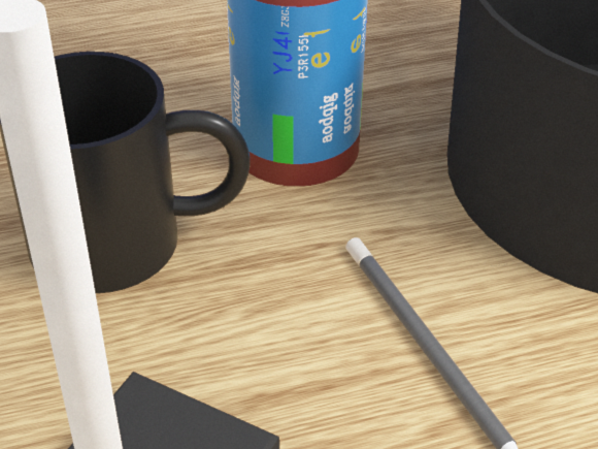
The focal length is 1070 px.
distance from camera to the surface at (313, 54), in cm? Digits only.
50.1
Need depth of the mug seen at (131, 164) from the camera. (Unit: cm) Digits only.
45.6
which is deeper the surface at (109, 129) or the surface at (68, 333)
surface at (109, 129)
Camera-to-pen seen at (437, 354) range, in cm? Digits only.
46.0
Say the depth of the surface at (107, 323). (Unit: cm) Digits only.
48.2
